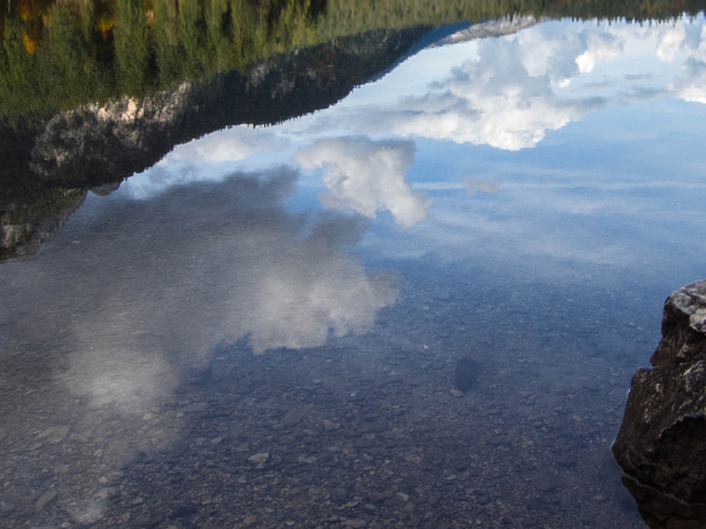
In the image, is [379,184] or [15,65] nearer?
[379,184]

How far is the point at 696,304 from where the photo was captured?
647 cm

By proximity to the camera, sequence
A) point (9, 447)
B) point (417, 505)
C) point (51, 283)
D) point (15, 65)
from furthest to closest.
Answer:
point (15, 65)
point (51, 283)
point (9, 447)
point (417, 505)

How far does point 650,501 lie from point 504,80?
20.3 m

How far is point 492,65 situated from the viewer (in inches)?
1104

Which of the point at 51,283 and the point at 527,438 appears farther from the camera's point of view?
the point at 51,283

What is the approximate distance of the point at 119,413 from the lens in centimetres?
725

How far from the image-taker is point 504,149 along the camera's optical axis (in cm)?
1576

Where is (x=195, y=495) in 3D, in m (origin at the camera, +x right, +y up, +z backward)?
(-0.97, -1.48, -6.16)

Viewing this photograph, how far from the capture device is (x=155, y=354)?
26.8 ft

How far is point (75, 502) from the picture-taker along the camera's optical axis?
6.21 m

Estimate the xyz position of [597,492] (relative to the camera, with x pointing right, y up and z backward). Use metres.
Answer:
(1.74, -1.57, -5.87)

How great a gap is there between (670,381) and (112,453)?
4.10m

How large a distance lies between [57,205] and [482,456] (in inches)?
331

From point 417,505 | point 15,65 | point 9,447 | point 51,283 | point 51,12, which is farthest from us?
point 51,12

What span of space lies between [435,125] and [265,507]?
13182mm

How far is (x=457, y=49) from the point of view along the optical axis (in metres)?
33.5

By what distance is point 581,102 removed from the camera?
20.6 meters

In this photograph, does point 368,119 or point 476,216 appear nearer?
point 476,216

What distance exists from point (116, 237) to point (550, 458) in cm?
694

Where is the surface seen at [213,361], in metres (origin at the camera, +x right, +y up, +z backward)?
(-1.15, -0.79, -7.98)

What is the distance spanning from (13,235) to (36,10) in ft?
132

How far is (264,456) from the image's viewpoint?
6487mm
